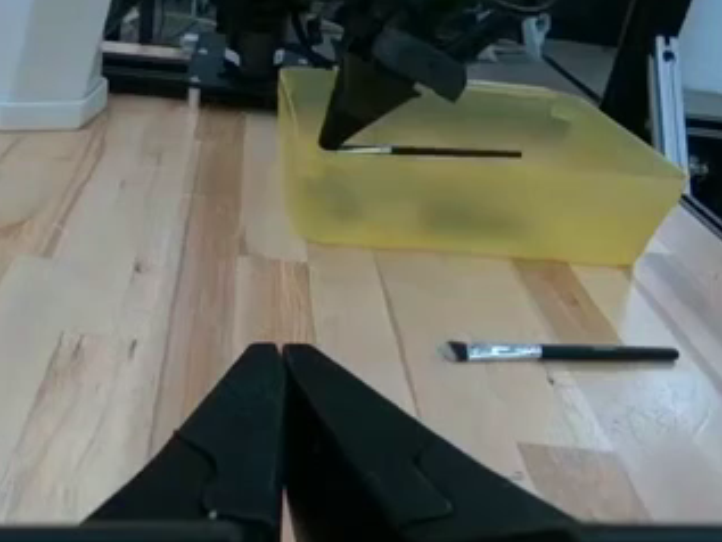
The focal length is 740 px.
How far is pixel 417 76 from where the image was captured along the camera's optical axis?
450mm

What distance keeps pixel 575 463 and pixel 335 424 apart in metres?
0.301

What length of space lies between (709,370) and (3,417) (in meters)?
0.372

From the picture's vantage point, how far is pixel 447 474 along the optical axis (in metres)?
0.070

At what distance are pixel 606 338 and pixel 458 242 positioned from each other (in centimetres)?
10.9

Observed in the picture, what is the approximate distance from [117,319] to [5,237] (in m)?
0.111

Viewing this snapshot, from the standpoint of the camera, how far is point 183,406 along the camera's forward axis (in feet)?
1.086

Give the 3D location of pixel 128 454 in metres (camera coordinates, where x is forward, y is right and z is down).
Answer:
(0.299, -0.097, 0.077)

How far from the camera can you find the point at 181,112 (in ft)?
2.172

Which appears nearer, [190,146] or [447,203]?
[447,203]

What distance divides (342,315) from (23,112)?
33.3 cm

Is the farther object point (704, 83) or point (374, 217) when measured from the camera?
point (704, 83)

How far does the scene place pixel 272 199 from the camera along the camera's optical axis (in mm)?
537

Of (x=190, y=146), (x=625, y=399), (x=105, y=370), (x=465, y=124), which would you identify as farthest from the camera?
(x=465, y=124)

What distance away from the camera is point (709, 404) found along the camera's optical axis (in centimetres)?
41.8

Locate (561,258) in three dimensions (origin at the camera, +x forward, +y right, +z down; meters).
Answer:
(0.530, 0.131, -0.009)

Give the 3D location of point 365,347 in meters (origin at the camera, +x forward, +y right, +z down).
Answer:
(0.400, 0.001, 0.040)

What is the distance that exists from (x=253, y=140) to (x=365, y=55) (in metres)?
0.166

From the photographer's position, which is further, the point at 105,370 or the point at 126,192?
the point at 126,192

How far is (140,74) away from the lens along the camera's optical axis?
687 millimetres

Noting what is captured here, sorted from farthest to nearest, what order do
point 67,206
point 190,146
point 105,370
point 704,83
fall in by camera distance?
point 704,83 → point 190,146 → point 67,206 → point 105,370

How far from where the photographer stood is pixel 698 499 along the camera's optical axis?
352 mm

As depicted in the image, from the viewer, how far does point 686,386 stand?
428mm
